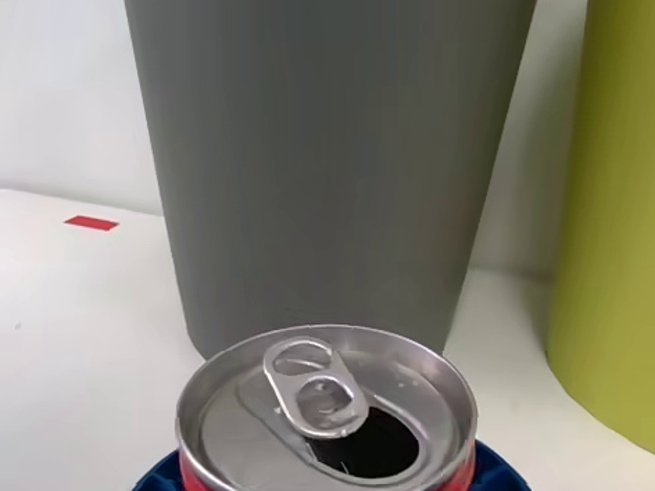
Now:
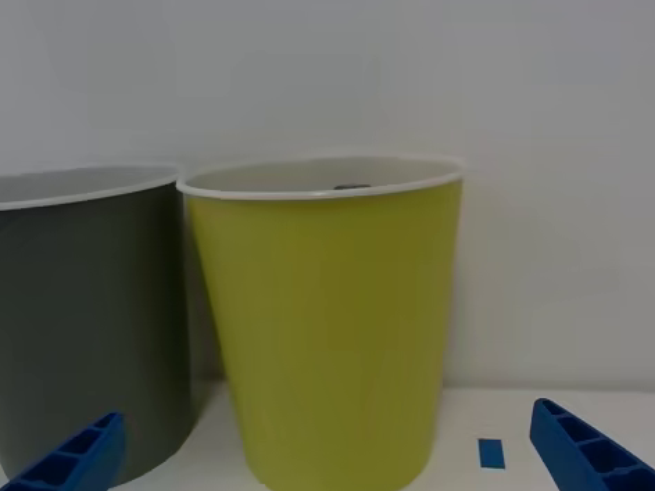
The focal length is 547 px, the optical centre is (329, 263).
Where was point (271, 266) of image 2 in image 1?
out of view
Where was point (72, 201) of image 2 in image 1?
out of view
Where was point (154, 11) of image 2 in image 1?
out of view
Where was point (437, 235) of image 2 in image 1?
out of view
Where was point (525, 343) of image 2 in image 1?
out of view
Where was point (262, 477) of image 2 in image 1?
[617, 418]
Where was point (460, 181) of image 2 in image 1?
out of view
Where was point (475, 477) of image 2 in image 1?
out of view
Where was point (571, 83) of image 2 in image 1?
out of view
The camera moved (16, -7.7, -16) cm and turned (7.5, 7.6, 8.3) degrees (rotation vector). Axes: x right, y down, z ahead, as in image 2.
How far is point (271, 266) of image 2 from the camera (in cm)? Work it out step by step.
In image 1: out of view, so can't triangulate
Estimated depth ≈ 32.4 cm
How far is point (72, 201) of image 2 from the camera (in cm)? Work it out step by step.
In image 1: out of view, so can't triangulate
Estimated depth ≈ 33.2 cm
